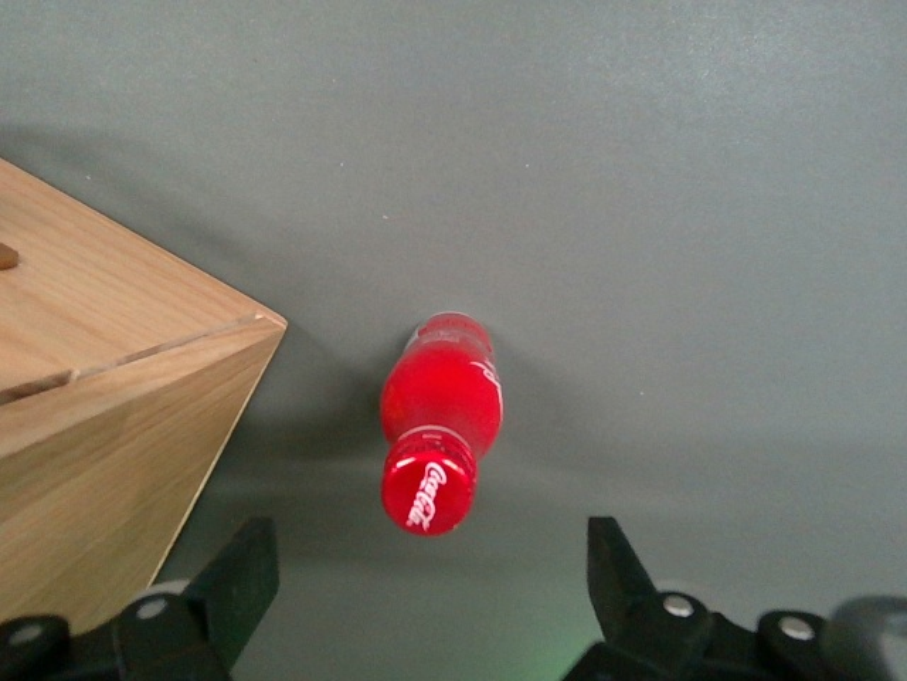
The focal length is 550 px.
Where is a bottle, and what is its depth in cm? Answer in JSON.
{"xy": [442, 403], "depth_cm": 20.4}
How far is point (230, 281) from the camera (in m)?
0.330
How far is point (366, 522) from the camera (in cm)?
36.4
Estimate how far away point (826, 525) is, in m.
0.366
